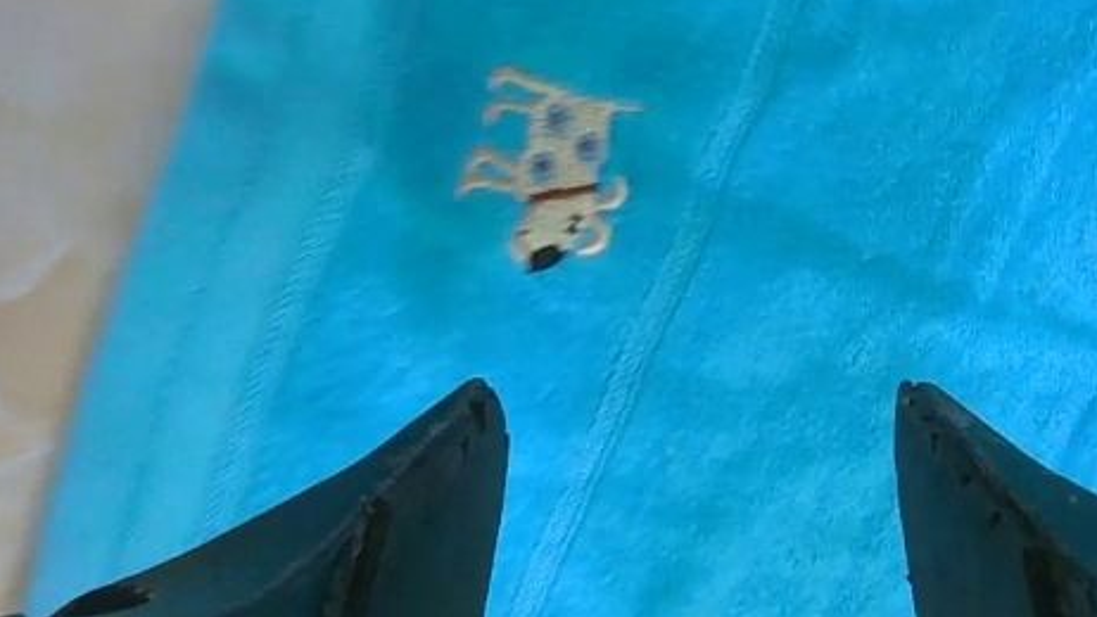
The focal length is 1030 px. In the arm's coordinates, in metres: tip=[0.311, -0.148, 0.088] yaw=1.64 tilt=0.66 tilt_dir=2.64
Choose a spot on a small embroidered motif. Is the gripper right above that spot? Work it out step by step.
Small embroidered motif: pixel (552, 172)
Where the gripper would land: (557, 263)
Error right in the picture ≈ -0.001 m
Error up in the picture ≈ 0.020 m
Picture right, in the arm's axes = (cos(yaw), sin(yaw)) = (cos(1.64), sin(1.64)) = (-0.069, 0.998)
Picture up, in the arm's axes = (-sin(yaw), cos(yaw)) = (-0.998, -0.069)
Move = error right × picture right + error up × picture up = -0.001 × (-0.069, 0.998) + 0.020 × (-0.998, -0.069) = (-0.020, -0.002) m
New position = tip + move = (0.311, -0.148) + (-0.020, -0.002) = (0.291, -0.150) m
Distance to move = √((-0.020)² + (-0.002)²) = 0.02010 m
Lined up (within 0.02 m)? 0.02010 ≥ 0.02, so no
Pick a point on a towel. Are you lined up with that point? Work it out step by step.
Towel: pixel (810, 62)
Where the gripper would land: (557, 263)
Error right in the picture ≈ 0.058 m
Error up in the picture ≈ 0.039 m
Picture right, in the arm's axes = (cos(yaw), sin(yaw)) = (cos(1.64), sin(1.64)) = (-0.069, 0.998)
Picture up, in the arm's axes = (-sin(yaw), cos(yaw)) = (-0.998, -0.069)
Move = error right × picture right + error up × picture up = 0.058 × (-0.069, 0.998) + 0.039 × (-0.998, -0.069) = (-0.043, 0.055) m
New position = tip + move = (0.311, -0.148) + (-0.043, 0.055) = (0.268, -0.093) m
Distance to move = √((-0.043)² + 0.055²) = 0.070 m
Lined up (within 0.02 m)? 0.070 ≥ 0.02, so no
